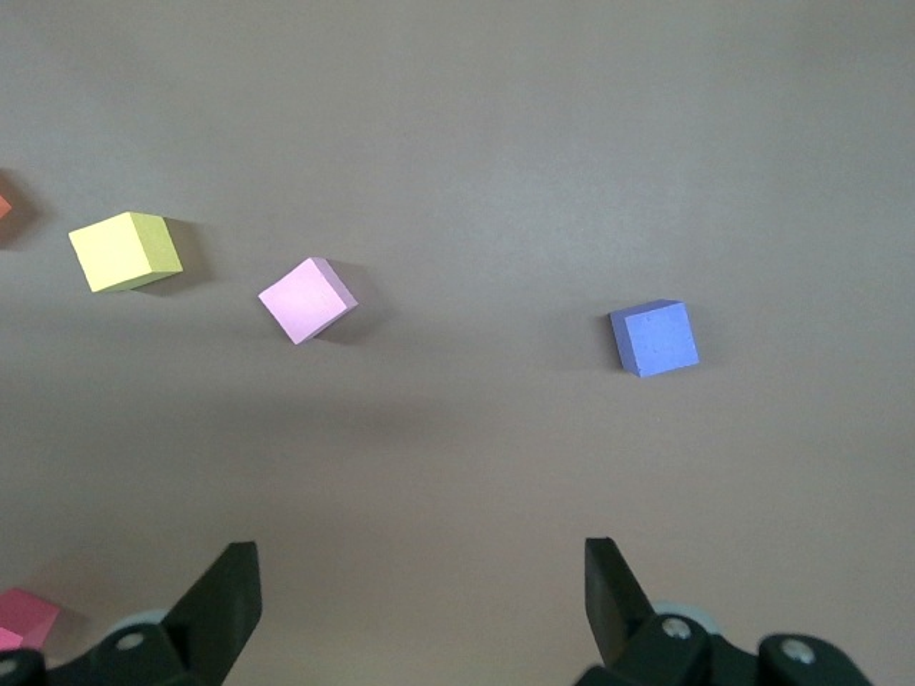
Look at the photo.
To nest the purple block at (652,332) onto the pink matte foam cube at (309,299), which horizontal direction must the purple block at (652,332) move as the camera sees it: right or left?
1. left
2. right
1
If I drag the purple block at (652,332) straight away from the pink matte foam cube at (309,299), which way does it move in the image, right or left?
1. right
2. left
1
